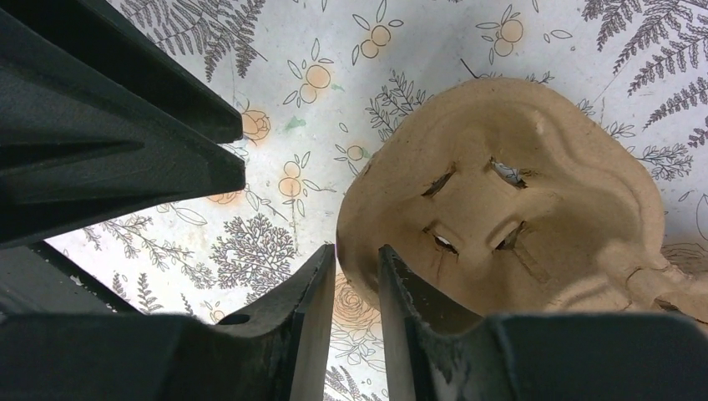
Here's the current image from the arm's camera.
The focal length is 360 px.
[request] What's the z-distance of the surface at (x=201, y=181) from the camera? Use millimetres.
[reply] About 122 millimetres
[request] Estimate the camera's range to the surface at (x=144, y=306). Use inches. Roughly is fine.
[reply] About 9 inches
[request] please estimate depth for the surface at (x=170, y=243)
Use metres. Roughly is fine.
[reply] About 0.22 metres
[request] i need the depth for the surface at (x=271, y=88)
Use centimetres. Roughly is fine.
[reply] About 19 centimetres
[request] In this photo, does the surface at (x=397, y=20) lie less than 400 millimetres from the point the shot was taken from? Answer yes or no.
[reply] Yes
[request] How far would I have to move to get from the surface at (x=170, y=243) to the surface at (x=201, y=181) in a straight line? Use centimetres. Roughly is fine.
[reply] About 13 centimetres
